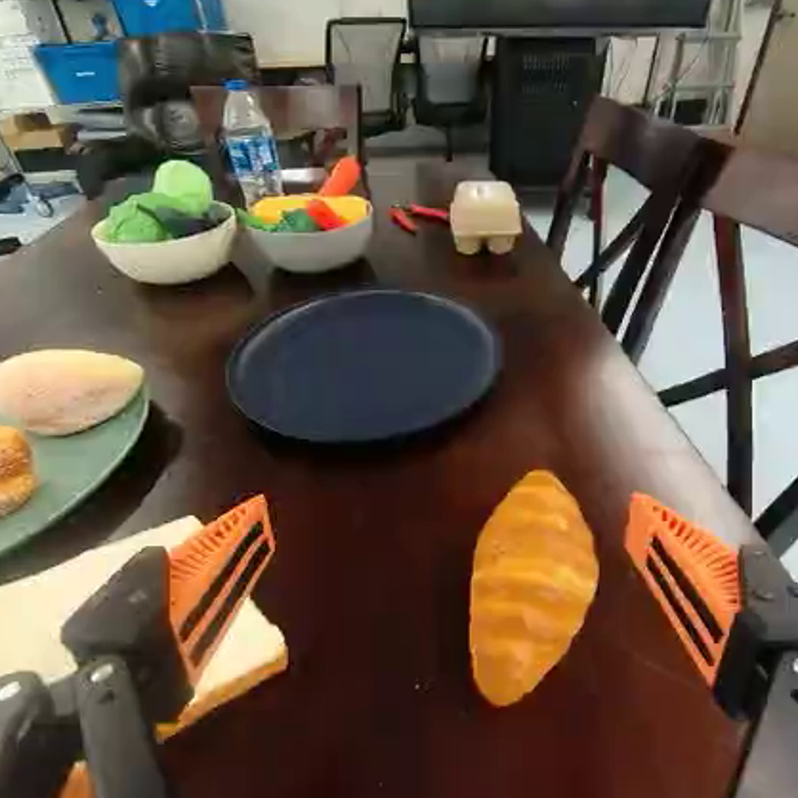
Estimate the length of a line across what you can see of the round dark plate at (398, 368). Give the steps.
Physical size ≈ 24.9 cm
Opposite edges: (226, 368), (499, 368)
Apparent size = 499 - 226 = 273 px
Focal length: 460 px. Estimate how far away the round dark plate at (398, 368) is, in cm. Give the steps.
Depth = focal length * physical size / apparent size = 460 * 24.9 / 273 = 42.0 cm
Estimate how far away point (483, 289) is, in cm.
56.8
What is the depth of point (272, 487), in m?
0.327
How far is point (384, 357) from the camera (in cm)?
44.6
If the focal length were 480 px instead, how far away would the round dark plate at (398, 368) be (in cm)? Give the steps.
Depth = focal length * physical size / apparent size = 480 * 24.9 / 273 = 43.8 cm
